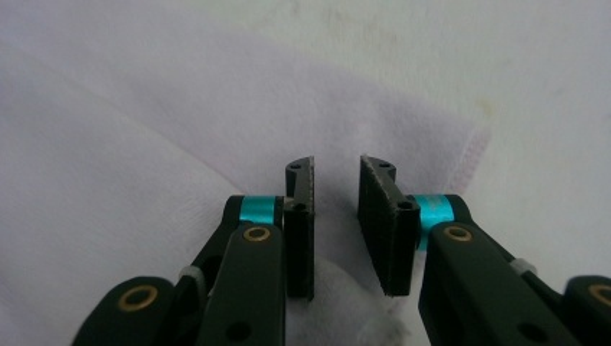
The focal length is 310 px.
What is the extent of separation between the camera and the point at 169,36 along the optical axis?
0.584 feet

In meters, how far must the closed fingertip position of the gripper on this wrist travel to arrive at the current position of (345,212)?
0.01

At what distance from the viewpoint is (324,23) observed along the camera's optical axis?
0.18 meters

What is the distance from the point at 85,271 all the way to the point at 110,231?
0.01 metres

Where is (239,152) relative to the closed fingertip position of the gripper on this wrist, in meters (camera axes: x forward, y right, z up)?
(0.026, -0.037, 0.016)

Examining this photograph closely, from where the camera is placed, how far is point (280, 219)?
7.8 cm

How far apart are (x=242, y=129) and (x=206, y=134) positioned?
0.055ft

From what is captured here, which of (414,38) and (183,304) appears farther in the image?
(414,38)

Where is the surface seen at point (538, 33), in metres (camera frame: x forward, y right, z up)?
(0.163, 0.123, 0.073)

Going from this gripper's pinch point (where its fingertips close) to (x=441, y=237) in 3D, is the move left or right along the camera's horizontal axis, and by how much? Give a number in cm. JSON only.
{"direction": "right", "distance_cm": 1.9}

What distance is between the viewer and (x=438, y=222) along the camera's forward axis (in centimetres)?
7.5

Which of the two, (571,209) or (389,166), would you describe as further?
(571,209)

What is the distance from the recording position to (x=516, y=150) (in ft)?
0.43

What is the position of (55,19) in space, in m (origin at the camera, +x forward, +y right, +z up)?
(0.192, -0.154, 0.094)

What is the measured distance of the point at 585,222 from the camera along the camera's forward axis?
115mm

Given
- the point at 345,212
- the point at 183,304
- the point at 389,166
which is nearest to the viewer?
the point at 183,304

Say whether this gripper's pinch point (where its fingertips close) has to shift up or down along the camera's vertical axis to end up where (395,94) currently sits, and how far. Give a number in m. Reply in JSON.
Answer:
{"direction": "up", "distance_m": 0.044}

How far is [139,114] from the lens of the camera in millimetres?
152

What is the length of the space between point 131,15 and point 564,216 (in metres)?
0.24

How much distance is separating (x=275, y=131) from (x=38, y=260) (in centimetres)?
10.5

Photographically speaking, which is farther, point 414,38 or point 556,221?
point 414,38

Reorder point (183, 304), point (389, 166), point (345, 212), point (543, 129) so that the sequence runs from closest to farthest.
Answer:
point (183, 304), point (389, 166), point (345, 212), point (543, 129)

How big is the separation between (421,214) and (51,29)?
23.3 centimetres

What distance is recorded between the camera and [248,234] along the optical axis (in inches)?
2.60

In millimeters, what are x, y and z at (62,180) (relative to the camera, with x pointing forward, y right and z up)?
(136, -106, -4)

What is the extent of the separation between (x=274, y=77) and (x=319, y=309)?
114 mm

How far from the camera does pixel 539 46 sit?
15.9 centimetres
